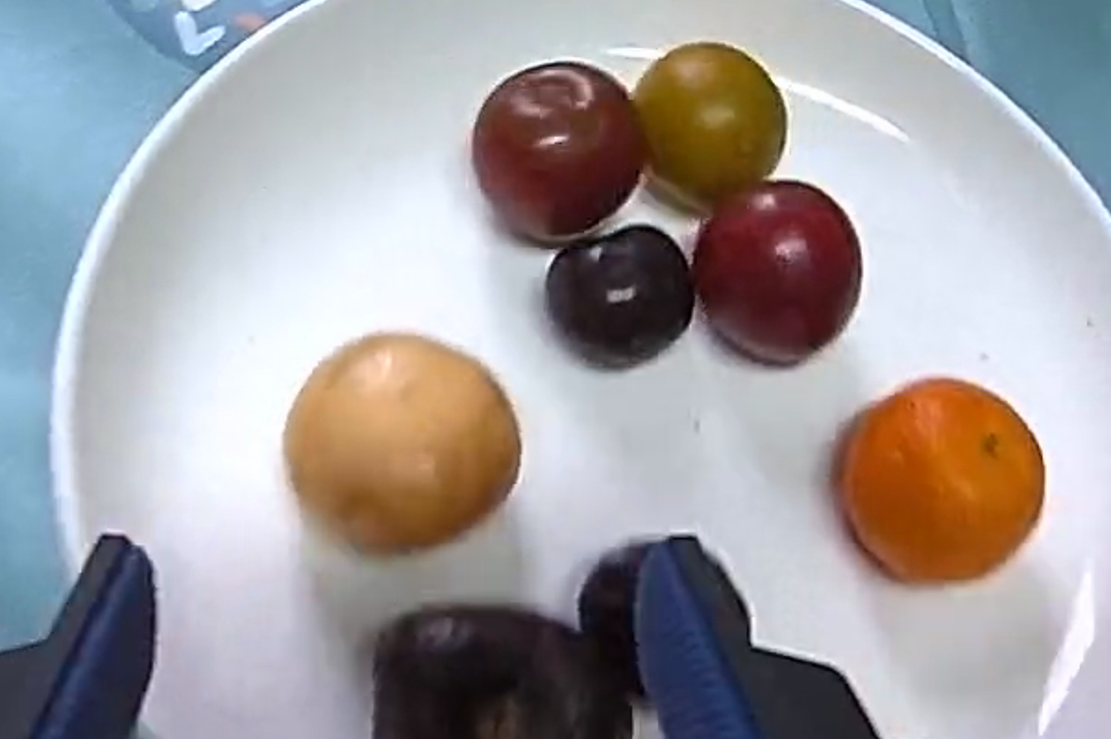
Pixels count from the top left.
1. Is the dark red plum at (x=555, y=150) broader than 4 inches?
no
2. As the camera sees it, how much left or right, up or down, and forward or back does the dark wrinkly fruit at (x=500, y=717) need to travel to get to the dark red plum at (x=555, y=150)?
right: 0.6 inches, up: 4.1 inches and forward: 2.2 inches
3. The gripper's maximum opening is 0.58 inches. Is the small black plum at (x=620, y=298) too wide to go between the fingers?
yes
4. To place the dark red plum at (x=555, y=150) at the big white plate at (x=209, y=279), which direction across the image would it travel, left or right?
left
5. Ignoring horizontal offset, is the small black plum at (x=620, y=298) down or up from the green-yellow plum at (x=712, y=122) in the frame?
down
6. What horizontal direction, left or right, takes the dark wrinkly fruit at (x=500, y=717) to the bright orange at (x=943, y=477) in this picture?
right
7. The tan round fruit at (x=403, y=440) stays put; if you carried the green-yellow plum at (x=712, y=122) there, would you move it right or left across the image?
left
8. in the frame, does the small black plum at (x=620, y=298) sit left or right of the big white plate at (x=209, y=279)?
right
